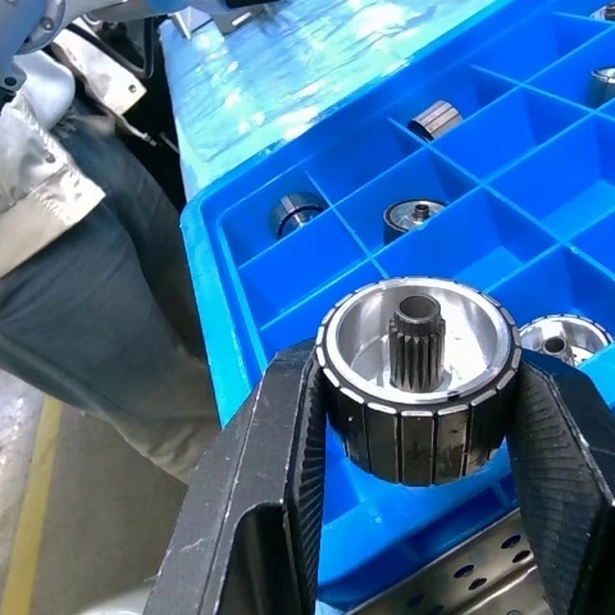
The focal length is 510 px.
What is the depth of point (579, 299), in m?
0.183
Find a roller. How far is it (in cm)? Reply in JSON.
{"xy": [418, 381], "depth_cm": 8.5}
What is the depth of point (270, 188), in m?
0.269
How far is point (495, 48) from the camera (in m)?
0.272
